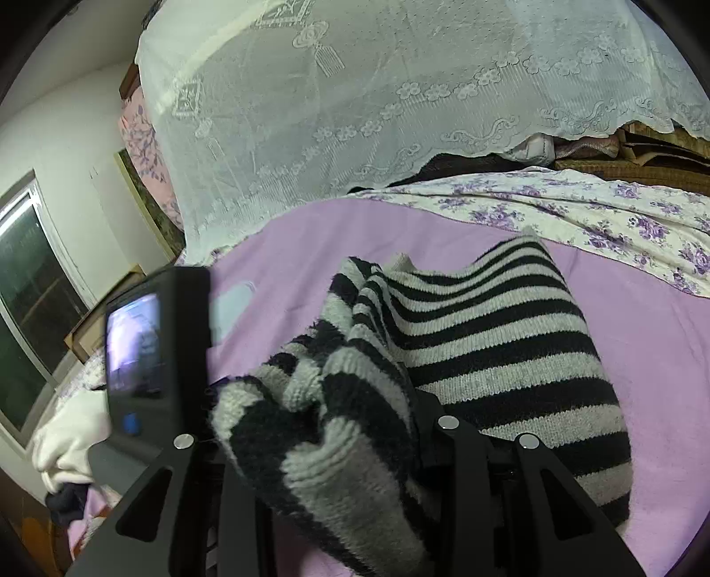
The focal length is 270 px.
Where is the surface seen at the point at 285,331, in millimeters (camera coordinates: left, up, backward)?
(75, -32, -278)

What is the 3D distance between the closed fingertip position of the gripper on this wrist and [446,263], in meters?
0.204

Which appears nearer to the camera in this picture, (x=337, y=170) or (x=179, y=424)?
(x=179, y=424)

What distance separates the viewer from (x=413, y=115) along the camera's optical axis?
18.34 inches

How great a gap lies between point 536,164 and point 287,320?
0.538m

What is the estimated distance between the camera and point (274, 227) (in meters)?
0.638

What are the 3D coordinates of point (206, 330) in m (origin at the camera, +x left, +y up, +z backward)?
(0.059, -0.011, -0.096)

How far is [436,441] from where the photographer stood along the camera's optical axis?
0.235 feet

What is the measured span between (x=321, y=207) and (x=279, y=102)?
315 millimetres

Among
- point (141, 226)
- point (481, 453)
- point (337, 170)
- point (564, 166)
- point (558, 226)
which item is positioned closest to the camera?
point (481, 453)

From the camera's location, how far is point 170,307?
0.087 m

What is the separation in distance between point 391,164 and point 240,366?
52.2cm

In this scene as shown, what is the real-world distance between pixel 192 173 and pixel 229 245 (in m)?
0.314

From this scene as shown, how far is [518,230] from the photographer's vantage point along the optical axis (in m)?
0.288

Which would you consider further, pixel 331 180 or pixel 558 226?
pixel 331 180

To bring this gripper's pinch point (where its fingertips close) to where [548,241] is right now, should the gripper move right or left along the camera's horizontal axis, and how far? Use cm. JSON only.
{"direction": "right", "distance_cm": 21.8}

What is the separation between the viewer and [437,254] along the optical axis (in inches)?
12.27

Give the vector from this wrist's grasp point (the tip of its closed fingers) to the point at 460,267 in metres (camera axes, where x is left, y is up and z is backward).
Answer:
(-0.108, 0.072, -0.143)

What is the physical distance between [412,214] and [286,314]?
0.812 feet

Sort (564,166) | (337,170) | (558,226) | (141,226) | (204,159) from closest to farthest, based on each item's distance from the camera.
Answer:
(558,226), (564,166), (337,170), (204,159), (141,226)

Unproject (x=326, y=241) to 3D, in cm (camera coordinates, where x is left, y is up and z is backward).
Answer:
(4.9, 9.7, -43.1)

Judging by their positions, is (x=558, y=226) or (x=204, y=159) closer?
(x=558, y=226)

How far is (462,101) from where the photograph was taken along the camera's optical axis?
40.5cm

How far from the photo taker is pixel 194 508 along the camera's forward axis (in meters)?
0.045

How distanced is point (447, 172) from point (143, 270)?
159.5 cm

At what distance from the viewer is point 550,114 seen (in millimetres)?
318

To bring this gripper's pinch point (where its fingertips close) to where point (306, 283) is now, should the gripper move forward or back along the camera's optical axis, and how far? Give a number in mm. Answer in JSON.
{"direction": "forward", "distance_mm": 224}
